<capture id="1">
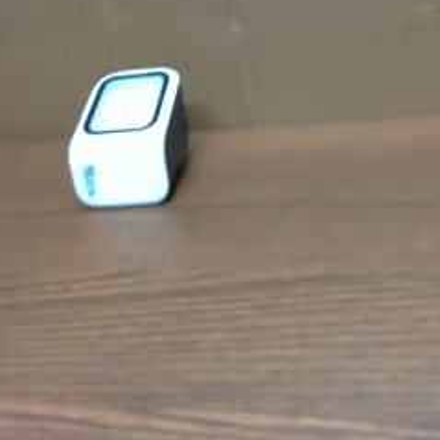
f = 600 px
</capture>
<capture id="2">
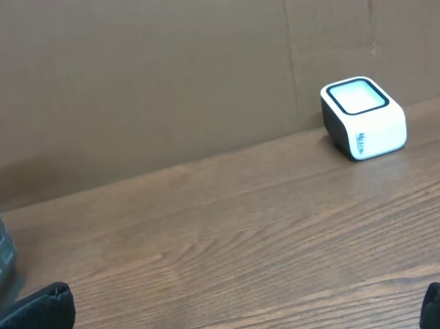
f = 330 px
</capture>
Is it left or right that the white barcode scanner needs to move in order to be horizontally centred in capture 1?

Right

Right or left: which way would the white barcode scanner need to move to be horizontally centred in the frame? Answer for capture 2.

Left

